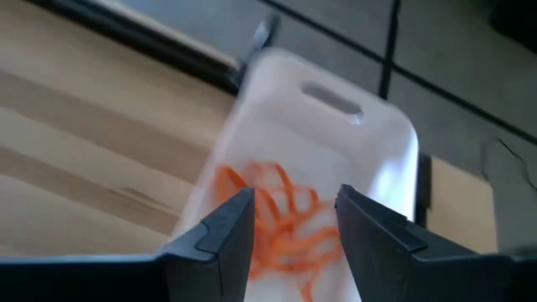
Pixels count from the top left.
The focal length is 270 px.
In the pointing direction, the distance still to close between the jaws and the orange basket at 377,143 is 12.9 centimeters.
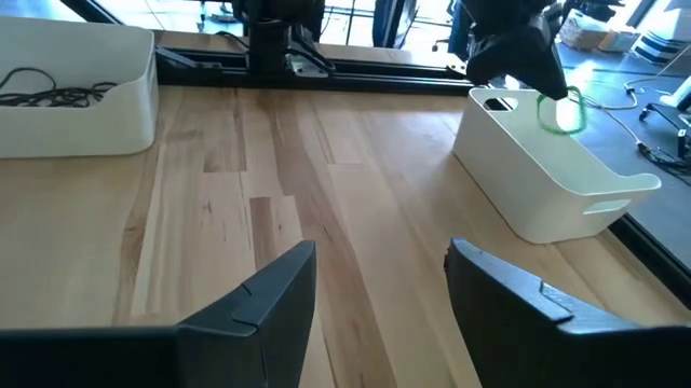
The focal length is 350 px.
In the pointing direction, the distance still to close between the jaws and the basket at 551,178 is 21.4 centimeters.
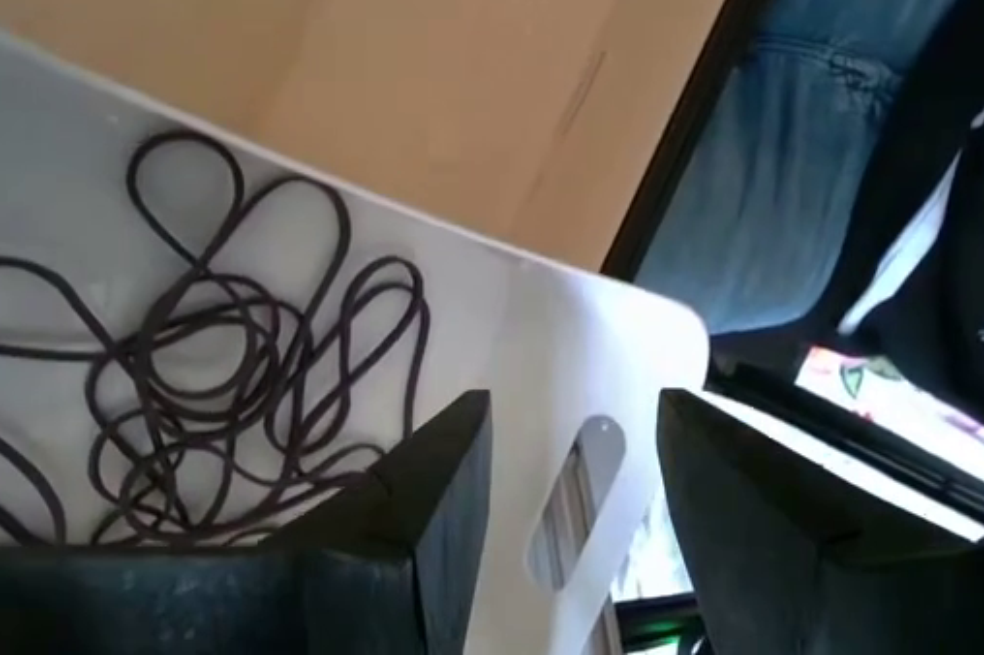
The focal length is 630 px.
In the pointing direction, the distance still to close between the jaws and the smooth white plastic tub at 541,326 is 10.8 centimeters.
